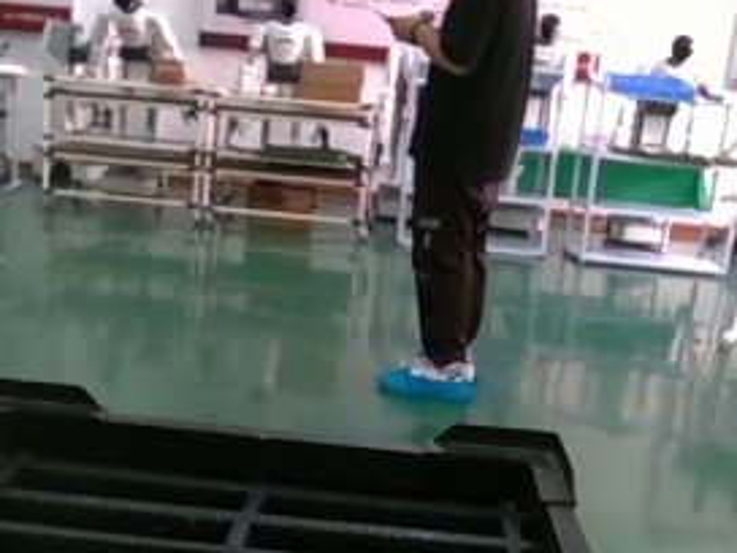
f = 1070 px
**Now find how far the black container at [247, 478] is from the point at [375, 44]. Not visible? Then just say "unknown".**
About 20.4 feet.

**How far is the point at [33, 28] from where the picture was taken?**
About 21.5 feet.

